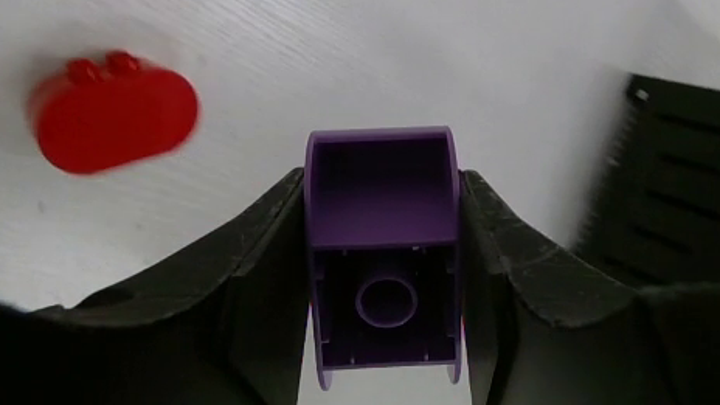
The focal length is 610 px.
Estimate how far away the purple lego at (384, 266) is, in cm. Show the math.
Real size ≈ 5.1 cm
Endpoints: (379, 131), (389, 365)
Apparent size = √((389 − 379)² + (365 − 131)²) = 234 px
Distance = focal length × real size ÷ apparent size = 610 × 5.1 ÷ 234 = 13.3 cm
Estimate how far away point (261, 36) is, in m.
0.308
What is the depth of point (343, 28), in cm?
33.7
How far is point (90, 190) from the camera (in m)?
0.273
